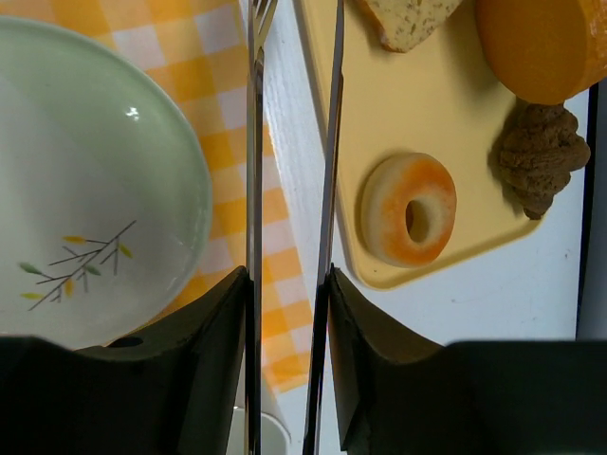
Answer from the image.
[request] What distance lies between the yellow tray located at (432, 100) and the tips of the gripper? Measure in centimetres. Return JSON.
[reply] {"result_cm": 23.8}
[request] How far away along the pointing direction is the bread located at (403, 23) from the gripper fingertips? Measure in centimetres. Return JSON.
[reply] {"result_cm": 20.0}
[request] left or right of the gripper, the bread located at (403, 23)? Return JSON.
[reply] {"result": "right"}
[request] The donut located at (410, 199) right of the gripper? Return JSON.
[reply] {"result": true}
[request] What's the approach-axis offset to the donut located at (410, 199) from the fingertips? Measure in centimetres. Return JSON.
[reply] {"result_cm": 12.3}
